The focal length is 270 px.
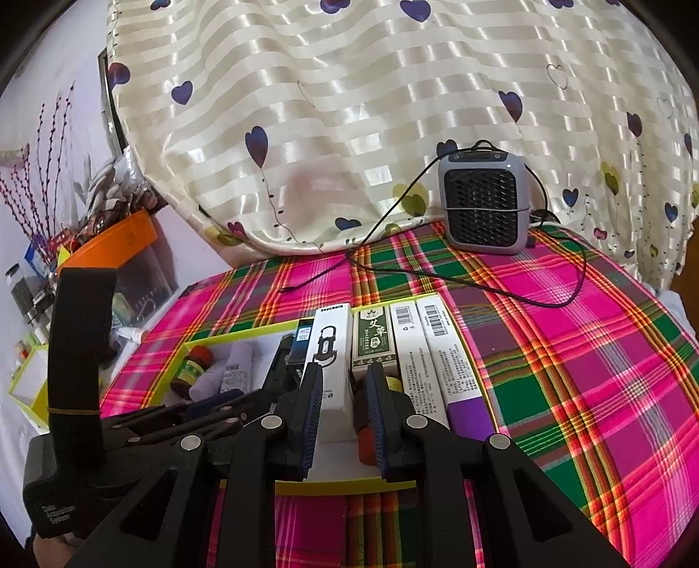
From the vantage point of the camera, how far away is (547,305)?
21.0 cm

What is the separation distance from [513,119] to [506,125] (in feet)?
0.075

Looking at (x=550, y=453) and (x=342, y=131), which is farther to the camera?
(x=342, y=131)

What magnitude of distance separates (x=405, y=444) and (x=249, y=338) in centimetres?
21.8

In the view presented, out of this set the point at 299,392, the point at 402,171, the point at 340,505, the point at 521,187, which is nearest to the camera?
the point at 299,392

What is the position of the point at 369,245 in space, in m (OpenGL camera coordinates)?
(0.035, 0.090, -0.437)

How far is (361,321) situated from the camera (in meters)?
0.219

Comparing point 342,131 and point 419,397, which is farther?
point 342,131

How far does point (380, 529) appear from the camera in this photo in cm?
11.0

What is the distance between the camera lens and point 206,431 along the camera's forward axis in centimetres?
10.7

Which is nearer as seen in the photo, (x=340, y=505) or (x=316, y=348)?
(x=340, y=505)

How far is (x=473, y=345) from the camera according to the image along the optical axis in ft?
0.676

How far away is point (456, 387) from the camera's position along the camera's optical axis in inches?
5.50

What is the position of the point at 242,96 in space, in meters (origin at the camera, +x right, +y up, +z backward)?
(-0.155, 0.301, -0.289)

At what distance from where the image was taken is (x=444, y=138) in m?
0.358

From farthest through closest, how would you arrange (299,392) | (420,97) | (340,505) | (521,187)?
1. (420,97)
2. (521,187)
3. (340,505)
4. (299,392)

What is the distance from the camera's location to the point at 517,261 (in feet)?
0.944

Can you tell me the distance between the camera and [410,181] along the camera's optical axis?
16.45 inches

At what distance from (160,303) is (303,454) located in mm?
599

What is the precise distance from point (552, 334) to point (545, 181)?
377 millimetres

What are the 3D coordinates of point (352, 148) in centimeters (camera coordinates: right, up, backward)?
(0.8, 24.2, -38.0)

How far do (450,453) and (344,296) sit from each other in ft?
0.883

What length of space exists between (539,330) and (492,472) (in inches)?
7.58
